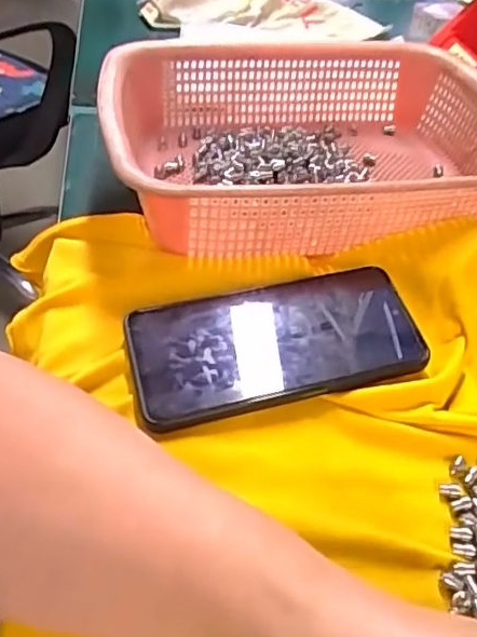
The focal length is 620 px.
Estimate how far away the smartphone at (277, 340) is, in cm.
35.1
